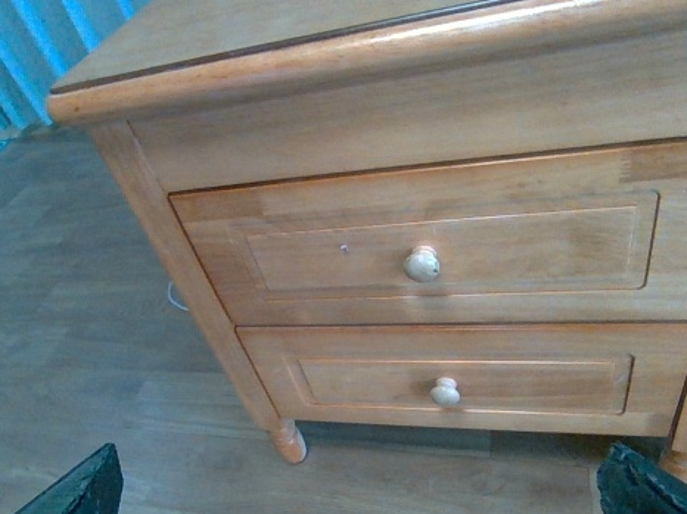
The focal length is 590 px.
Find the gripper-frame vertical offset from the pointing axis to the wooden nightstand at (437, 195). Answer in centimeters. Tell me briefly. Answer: It's 4.9 centimeters down.
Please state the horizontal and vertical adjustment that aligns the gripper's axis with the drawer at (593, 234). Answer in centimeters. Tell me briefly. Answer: It's 18.3 centimeters to the right and 7.0 centimeters down.
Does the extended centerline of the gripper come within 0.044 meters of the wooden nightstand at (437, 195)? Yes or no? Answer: no
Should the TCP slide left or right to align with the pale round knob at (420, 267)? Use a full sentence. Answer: Measured against the claw, the pale round knob at (420, 267) lies right.
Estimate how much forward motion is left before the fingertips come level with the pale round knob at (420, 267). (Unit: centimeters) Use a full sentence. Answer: Ignoring sideways offset, the pale round knob at (420, 267) is ahead of the fingertips along the gripper's axis by 30.5 centimeters.
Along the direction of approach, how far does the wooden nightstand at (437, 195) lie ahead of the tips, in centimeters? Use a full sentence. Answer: Projected onto the approach axis, the distance from the fingertips to the wooden nightstand at (437, 195) comes to 30.5 centimeters.
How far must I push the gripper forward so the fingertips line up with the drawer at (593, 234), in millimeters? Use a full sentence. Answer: Along the gripper's pointing direction, the drawer at (593, 234) lies ahead of the fingertips by 288 millimeters.
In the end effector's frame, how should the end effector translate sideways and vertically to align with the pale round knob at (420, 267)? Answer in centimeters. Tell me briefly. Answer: Move 7.5 centimeters to the right and 10.2 centimeters down.
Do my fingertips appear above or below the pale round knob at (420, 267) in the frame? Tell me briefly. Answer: The fingertips appear below the pale round knob at (420, 267) in the frame.
